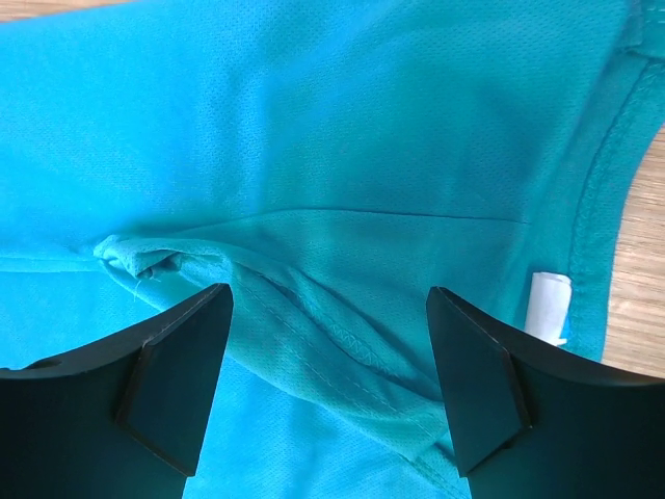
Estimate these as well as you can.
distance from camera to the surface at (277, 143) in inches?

6.1 inches.

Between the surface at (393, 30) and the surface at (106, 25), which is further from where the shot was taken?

The surface at (106, 25).

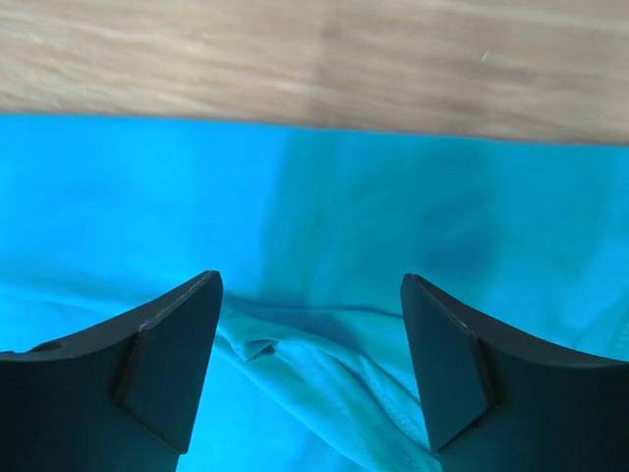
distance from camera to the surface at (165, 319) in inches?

3.8 inches.

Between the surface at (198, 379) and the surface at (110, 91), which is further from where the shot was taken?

The surface at (110, 91).

